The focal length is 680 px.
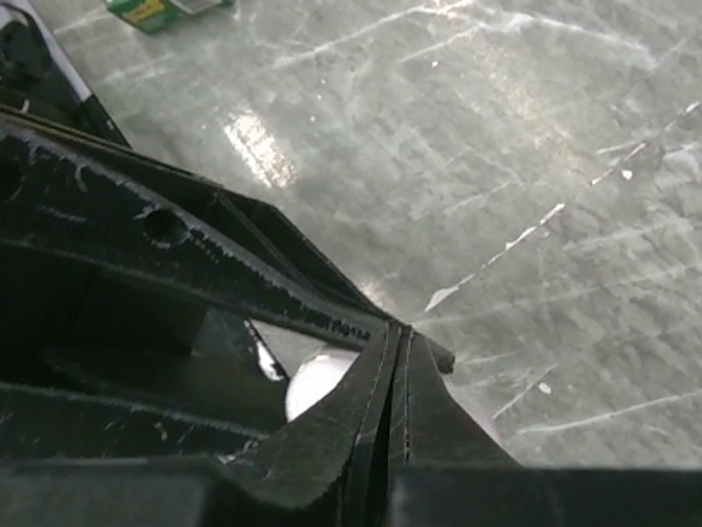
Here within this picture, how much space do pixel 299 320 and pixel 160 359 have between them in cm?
5.1

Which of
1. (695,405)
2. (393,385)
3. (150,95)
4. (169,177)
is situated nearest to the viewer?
(393,385)

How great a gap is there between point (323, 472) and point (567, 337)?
0.364 m

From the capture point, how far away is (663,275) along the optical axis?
0.395m

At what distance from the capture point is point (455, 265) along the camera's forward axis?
432mm

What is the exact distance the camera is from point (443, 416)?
94 mm

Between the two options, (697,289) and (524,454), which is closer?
(697,289)

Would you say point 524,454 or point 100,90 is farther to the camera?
point 100,90

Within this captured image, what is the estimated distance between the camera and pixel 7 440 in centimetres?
14.6

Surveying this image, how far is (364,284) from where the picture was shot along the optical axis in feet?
1.474

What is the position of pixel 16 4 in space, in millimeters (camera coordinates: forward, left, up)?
(531, 250, 195)

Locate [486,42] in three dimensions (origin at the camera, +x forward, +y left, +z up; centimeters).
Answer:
(43.0, -8.8, 14.4)

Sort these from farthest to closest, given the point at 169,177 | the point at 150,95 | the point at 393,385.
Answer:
1. the point at 150,95
2. the point at 169,177
3. the point at 393,385

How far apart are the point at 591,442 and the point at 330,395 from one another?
0.350 meters

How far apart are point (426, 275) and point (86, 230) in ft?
1.025

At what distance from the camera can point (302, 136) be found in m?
0.464

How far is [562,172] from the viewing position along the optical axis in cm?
41.4

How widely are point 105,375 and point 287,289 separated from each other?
4.7cm

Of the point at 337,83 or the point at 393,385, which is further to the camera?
the point at 337,83

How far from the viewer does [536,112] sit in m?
0.420

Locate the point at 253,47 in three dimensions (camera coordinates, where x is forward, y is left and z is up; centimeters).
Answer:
(47.6, 6.7, 15.0)

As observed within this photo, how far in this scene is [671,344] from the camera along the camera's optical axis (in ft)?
1.289

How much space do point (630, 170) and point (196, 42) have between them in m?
0.310
